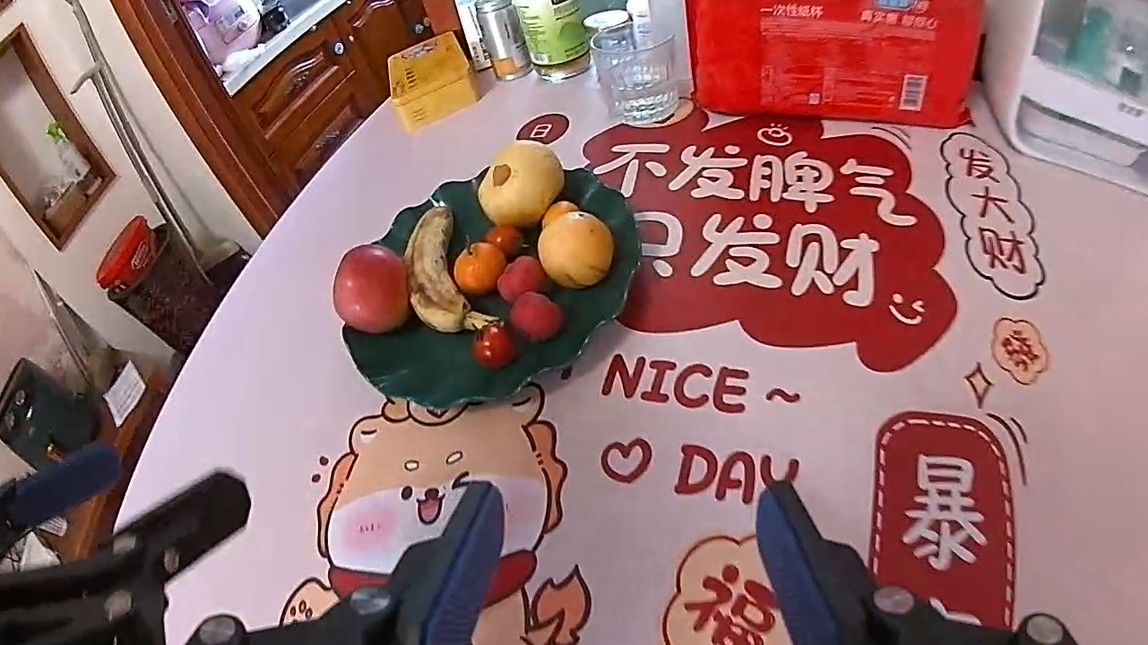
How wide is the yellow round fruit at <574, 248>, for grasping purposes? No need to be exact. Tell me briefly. I'd say 53 mm.
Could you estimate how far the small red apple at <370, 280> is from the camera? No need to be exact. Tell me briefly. Approximately 357 mm.
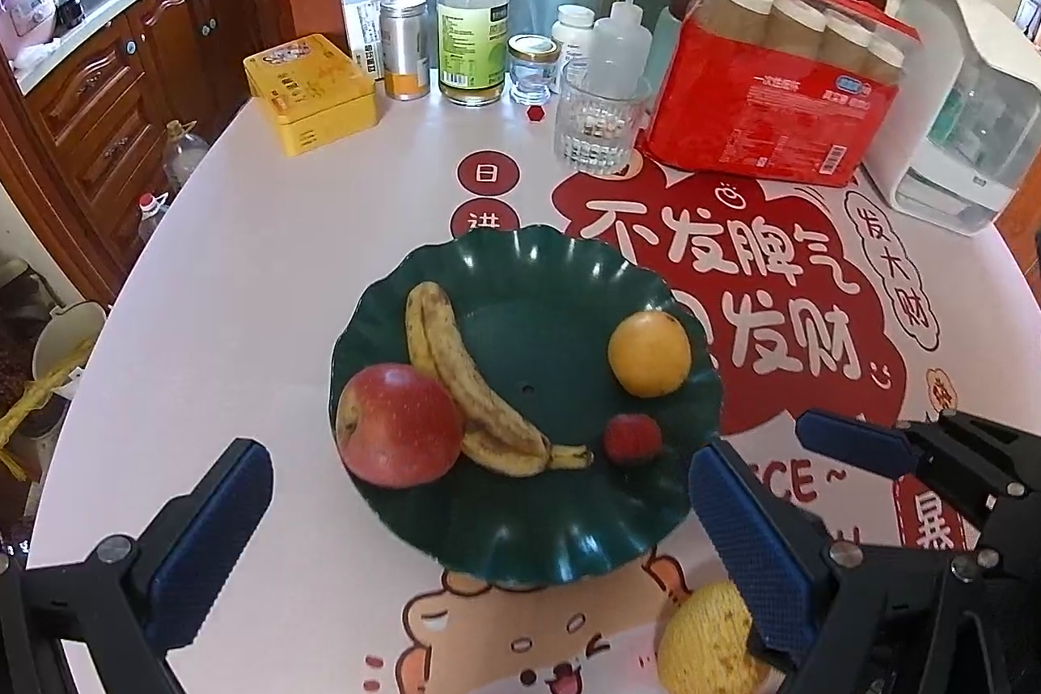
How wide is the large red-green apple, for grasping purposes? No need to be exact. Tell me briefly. I'd say 64 mm.
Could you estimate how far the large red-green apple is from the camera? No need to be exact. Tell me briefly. Approximately 223 mm.
